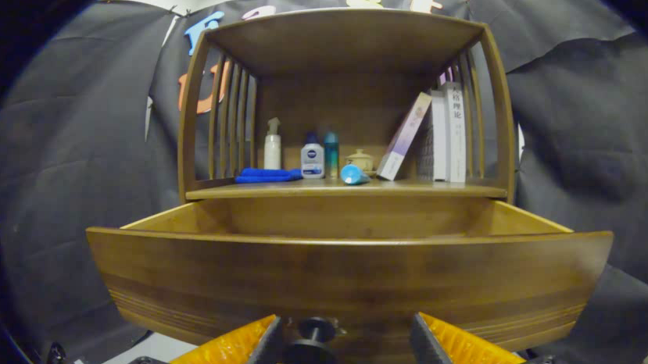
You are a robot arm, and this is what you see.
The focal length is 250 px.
nearest to cam (the wooden drawer at [349, 271]|the blue cloth at [267, 176]): the wooden drawer
the lotion bottle at [313, 161] → the spray bottle at [271, 145] length: 126 millimetres
sensor-to-lotion bottle at [313, 161] distance: 632 millimetres
nearest to cam (the point at [404, 275]|the point at [541, 201]): the point at [404, 275]
direct distance the point at [172, 240]–the wooden drawer at [349, 271]: 124 millimetres
viewer distance to the point at [172, 240]: 148 millimetres
the spray bottle at [271, 145] distance to camera: 657 millimetres
line length the point at [404, 275] to the blue cloth at [267, 176]: 465 millimetres
